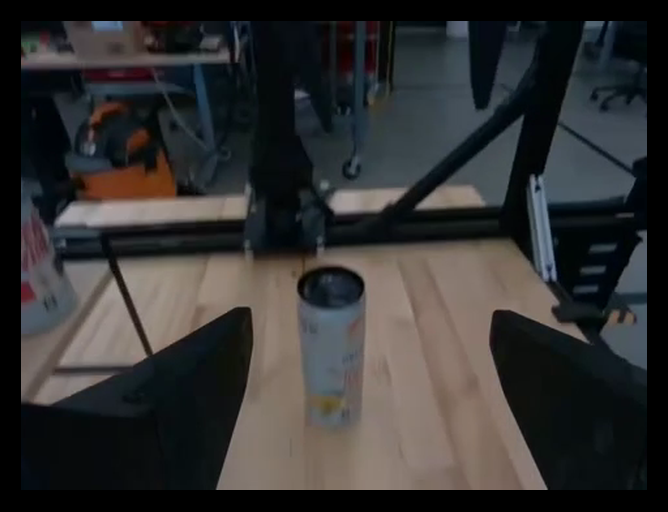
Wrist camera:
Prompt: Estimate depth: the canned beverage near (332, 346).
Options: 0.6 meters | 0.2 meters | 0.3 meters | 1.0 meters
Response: 0.3 meters

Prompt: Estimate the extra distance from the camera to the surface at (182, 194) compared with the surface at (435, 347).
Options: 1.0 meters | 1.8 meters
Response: 1.8 meters

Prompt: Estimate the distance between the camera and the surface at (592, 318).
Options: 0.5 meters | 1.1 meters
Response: 0.5 meters

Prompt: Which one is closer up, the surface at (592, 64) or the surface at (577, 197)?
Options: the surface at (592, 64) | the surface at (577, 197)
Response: the surface at (577, 197)

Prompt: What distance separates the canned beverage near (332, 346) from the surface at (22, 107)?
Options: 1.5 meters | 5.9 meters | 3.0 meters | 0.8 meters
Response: 3.0 meters

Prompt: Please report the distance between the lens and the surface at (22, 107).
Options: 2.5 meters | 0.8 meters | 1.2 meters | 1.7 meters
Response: 2.5 meters

